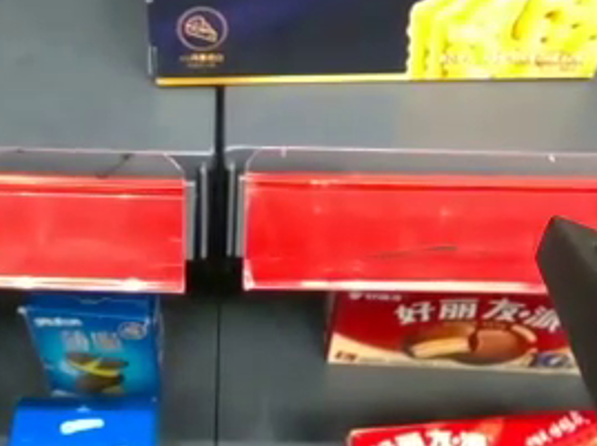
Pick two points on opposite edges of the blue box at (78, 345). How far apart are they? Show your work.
Physical size ≈ 10.3 cm
Edges: (33, 344), (157, 347)
Apparent size = √((157 - 33)² + (347 - 344)²) = 124 px
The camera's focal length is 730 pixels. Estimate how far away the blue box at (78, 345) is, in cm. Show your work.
Distance from the camera = focal length × physical size / apparent size = 730 × 10.3 / 124 = 60.6 cm
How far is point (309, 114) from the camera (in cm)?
25.8
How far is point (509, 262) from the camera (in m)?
0.26
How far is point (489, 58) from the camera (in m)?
0.26
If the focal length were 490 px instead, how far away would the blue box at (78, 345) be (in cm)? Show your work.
Distance from the camera = focal length × physical size / apparent size = 490 × 10.3 / 124 = 40.7 cm
